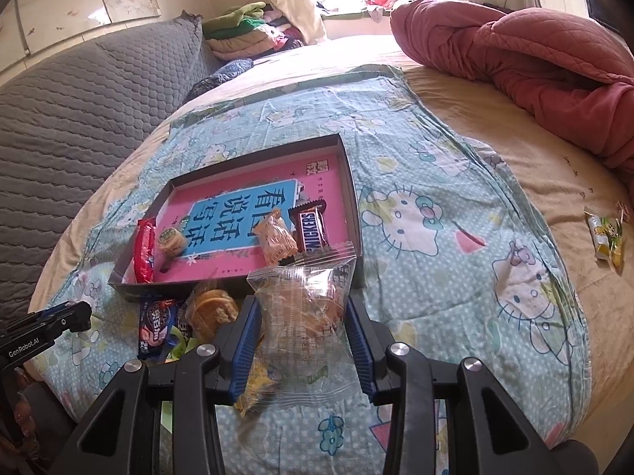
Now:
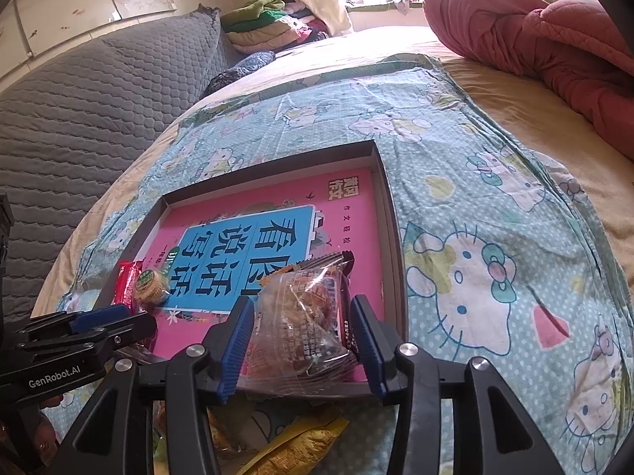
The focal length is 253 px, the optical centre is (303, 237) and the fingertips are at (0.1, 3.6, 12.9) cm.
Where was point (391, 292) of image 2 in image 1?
[352, 225]
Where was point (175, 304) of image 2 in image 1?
[192, 251]
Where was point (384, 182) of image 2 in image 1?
[346, 163]
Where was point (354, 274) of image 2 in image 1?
[327, 213]
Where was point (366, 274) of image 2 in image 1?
[334, 214]
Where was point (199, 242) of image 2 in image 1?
[207, 210]
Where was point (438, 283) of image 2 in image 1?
[383, 218]
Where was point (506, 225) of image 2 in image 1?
[434, 185]
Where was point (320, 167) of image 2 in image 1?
[299, 154]
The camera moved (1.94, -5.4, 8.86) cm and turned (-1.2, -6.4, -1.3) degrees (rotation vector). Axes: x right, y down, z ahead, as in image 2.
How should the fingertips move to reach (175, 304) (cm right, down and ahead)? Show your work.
Match in image 1: (192, 251)
Lens distortion: too large to triangulate
Estimated depth ≈ 21.0 cm
Right of the camera ≈ -12.1 cm
Down from the camera ≈ 6.3 cm
Offset = (right, down, depth) − fingertips = (-12.1, 6.3, 21.0) − (0.1, 3.6, 12.9) = (-12.2, 2.7, 8.1) cm
Between the fingers? no
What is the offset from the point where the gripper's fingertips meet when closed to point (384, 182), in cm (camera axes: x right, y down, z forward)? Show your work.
Match in image 1: (346, 163)
Lens distortion: too large to triangulate
Estimated depth ≈ 19.7 cm
Right of the camera ≈ 6.7 cm
Down from the camera ≈ -4.5 cm
Offset = (right, down, depth) − fingertips = (6.7, -4.5, 19.7) − (0.1, 3.6, 12.9) = (6.6, -8.1, 6.8) cm
Between the fingers? no
